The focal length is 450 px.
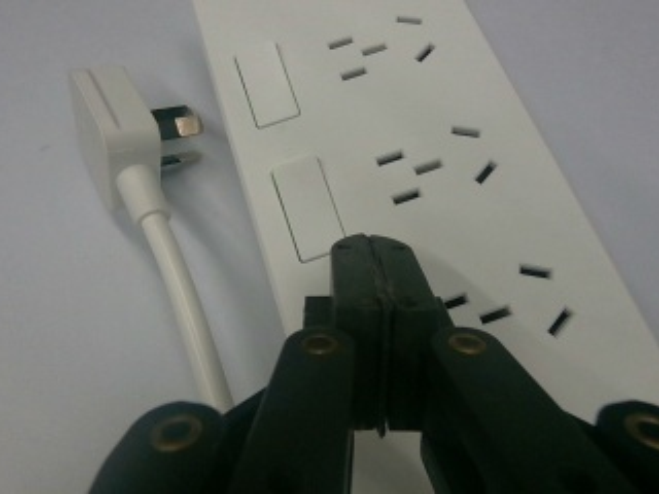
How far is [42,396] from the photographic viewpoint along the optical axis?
0.457ft

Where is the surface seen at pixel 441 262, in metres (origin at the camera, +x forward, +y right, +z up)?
(0.116, 0.029, -0.004)

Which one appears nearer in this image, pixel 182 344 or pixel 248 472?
pixel 248 472

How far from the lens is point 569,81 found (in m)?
0.16

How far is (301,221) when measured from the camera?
4.87 inches

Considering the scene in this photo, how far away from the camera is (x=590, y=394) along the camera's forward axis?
10.2 cm

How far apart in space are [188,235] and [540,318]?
0.365 feet

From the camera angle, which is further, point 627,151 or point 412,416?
point 627,151

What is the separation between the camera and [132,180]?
0.428 ft

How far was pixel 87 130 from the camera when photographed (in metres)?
0.14

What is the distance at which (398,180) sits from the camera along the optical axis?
12.5 centimetres

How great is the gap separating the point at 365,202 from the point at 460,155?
0.03 m

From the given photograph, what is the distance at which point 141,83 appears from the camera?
0.18 metres

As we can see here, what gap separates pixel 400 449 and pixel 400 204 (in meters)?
0.06

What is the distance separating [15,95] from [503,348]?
0.682 feet

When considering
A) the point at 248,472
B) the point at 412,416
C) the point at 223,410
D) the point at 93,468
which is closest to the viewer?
the point at 248,472

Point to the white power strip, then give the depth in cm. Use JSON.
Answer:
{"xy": [470, 194], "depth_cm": 12.2}

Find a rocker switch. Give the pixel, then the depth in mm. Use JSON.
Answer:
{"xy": [305, 208], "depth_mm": 125}

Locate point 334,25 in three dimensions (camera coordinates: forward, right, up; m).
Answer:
(0.145, 0.002, 0.072)
